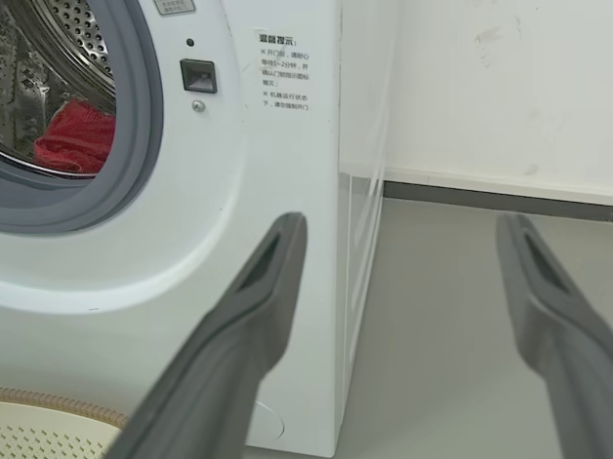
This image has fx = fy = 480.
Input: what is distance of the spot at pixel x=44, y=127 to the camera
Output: approximately 73.3 cm
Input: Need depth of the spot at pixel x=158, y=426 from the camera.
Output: approximately 7.0 cm
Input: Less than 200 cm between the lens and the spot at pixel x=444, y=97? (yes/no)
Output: yes
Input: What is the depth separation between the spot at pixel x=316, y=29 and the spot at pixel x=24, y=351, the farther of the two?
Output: approximately 29.6 cm
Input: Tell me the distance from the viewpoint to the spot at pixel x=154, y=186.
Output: approximately 41.5 cm
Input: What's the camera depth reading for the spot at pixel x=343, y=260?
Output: approximately 42.4 cm
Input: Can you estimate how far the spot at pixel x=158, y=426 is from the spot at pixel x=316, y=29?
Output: approximately 25.6 cm
